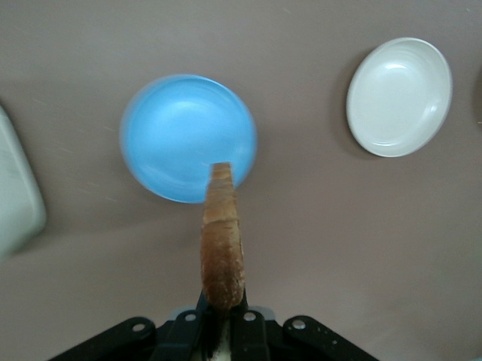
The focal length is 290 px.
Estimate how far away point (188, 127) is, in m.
0.464
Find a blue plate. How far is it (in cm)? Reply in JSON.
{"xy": [186, 123], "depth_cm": 46.1}
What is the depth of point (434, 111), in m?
0.534
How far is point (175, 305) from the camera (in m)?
0.567
